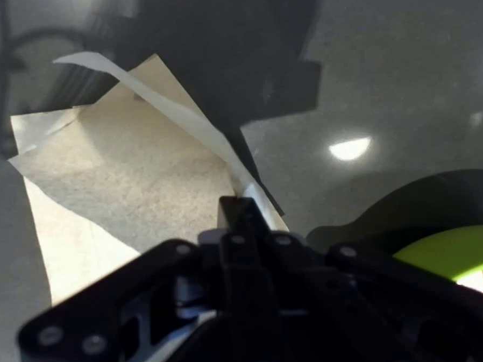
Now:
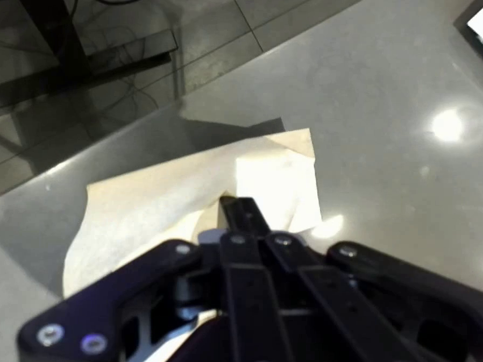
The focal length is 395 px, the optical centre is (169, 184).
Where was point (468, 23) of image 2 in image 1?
out of view
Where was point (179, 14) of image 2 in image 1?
out of view
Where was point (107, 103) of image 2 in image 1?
out of view
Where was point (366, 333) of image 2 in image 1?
on the gripper
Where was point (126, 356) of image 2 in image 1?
on the gripper
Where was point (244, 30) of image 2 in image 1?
out of view
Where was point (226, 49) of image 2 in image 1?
out of view
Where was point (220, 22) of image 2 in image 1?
out of view
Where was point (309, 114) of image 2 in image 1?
out of view
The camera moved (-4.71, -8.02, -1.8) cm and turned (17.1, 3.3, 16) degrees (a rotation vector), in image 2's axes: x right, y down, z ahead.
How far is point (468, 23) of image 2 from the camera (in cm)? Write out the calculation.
Match in image 1: out of view, so can't triangulate
Estimated depth ≈ 30.8 cm
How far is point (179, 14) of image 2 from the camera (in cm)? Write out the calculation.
Match in image 1: out of view, so can't triangulate
Estimated depth ≈ 124.4 cm
